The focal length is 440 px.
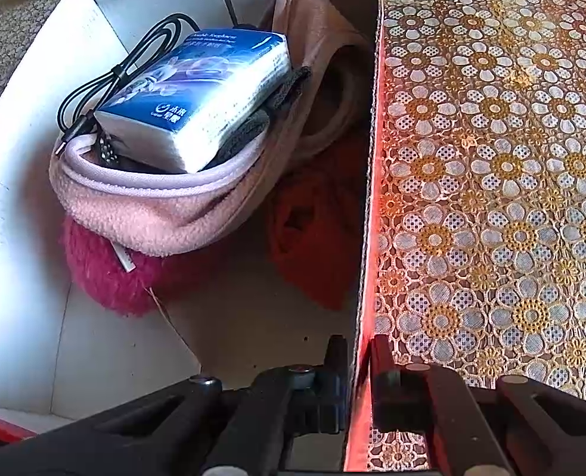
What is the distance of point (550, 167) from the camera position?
20.9 centimetres

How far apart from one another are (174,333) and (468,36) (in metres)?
0.268

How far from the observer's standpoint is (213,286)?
24.7 cm

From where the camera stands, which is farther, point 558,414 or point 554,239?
point 554,239

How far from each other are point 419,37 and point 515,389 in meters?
0.267

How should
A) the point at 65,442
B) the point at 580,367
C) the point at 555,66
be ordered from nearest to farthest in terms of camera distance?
the point at 65,442, the point at 580,367, the point at 555,66

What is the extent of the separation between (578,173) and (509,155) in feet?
0.134

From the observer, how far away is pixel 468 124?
235mm

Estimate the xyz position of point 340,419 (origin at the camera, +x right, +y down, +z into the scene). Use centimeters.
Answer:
(0.9, 3.8, 8.8)

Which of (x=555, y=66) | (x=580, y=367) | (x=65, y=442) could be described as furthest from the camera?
(x=555, y=66)

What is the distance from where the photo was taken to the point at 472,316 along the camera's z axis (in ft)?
0.635

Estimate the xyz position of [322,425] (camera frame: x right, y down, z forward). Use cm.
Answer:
(0.5, 4.0, 8.8)

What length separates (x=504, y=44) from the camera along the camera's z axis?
0.826ft

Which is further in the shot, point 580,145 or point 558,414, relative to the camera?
point 580,145

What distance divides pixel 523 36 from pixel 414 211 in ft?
0.517

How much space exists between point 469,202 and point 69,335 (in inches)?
10.28

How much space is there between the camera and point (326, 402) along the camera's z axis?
88 millimetres

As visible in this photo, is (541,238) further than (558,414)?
Yes

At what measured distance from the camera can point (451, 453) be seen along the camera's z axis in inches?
2.30

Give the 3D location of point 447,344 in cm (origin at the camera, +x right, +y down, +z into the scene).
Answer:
(7.1, 5.0, 19.2)

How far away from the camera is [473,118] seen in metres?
0.236

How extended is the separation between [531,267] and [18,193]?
29.0cm

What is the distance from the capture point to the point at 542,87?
23.0 cm
